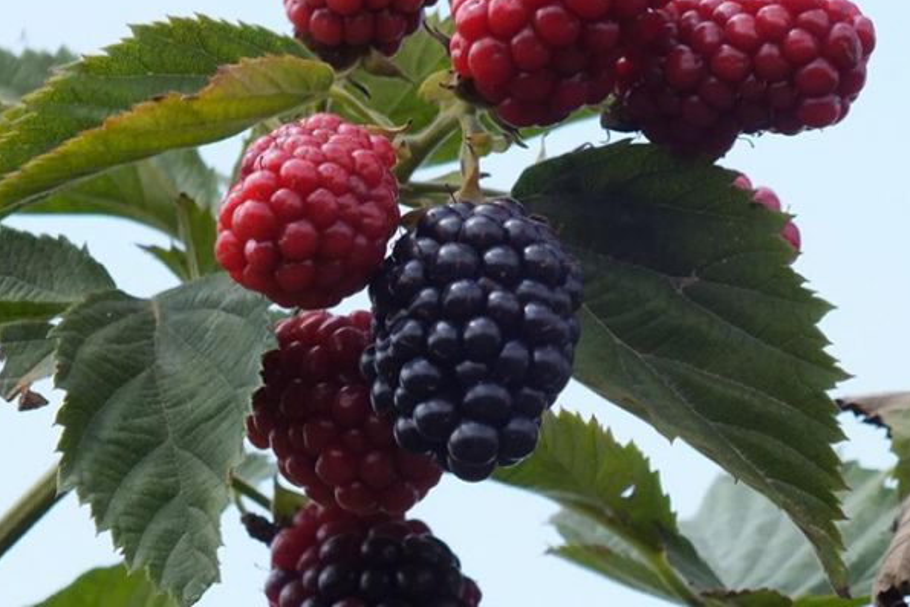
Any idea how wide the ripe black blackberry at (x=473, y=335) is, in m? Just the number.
0.02
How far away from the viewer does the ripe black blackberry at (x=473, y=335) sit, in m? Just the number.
0.30
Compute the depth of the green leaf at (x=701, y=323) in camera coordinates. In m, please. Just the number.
0.32
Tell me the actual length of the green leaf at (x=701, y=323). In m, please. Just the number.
0.05
